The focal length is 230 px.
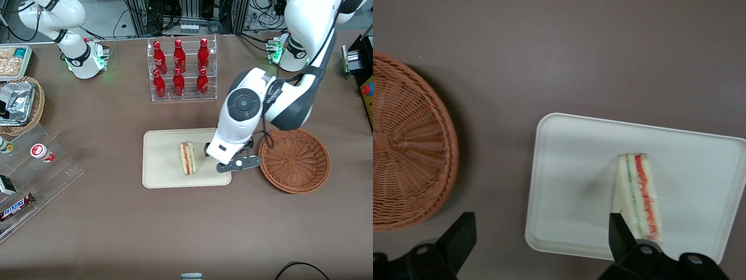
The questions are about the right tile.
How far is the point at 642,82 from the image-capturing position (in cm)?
37.6

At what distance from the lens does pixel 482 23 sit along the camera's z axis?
1.189ft

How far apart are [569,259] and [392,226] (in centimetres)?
32.0

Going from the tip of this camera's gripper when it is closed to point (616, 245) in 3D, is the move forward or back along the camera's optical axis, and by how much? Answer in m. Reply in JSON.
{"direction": "back", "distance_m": 0.039}

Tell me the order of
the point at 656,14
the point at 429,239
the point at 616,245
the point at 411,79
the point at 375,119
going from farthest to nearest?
1. the point at 429,239
2. the point at 375,119
3. the point at 656,14
4. the point at 411,79
5. the point at 616,245

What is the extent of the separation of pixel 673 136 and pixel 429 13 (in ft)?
1.48

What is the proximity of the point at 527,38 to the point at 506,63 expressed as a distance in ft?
0.17

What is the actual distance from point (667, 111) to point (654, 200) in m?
0.15

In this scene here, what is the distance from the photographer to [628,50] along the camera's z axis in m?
0.37

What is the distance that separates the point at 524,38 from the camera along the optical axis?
36.6 cm

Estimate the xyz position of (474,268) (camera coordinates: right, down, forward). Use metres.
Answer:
(-0.174, 0.253, 0.453)

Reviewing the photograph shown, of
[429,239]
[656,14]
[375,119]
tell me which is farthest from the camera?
[429,239]

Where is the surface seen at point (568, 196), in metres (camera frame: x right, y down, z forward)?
(0.013, 0.098, 0.418)

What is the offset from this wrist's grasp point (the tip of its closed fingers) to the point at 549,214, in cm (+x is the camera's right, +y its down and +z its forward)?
(-1.0, 8.3, 26.2)

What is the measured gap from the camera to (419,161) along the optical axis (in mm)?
396

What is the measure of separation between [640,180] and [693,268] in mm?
286

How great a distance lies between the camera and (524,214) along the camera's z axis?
0.43 m

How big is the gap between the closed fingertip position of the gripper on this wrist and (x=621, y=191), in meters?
0.24

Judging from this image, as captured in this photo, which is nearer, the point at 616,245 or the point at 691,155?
the point at 616,245

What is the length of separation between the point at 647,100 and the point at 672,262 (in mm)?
323

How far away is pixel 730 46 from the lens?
0.36 meters

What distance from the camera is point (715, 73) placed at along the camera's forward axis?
0.37m

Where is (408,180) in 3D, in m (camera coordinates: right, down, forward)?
(-0.273, 0.067, 0.403)

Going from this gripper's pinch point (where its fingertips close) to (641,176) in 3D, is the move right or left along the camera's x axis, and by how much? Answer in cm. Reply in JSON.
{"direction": "right", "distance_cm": 14.4}

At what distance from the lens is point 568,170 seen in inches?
16.05

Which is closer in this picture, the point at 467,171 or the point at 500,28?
the point at 500,28
